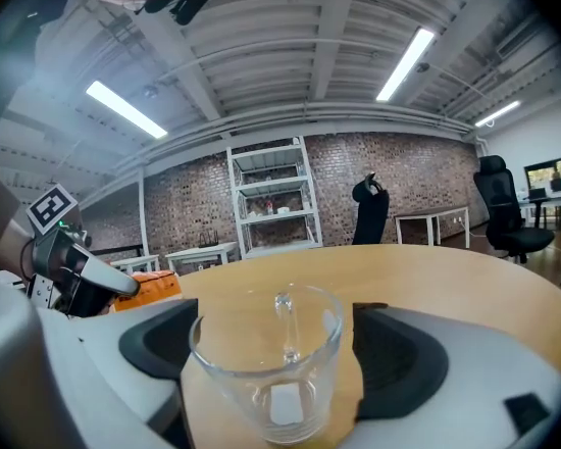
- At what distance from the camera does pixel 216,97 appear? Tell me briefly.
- Pixel 216,97 sits about 1.74 meters away.
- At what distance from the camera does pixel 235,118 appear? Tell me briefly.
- Pixel 235,118 sits about 1.90 meters away.
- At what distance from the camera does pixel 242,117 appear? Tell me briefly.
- Pixel 242,117 sits about 1.91 meters away.
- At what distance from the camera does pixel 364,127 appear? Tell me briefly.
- Pixel 364,127 sits about 2.28 meters away.
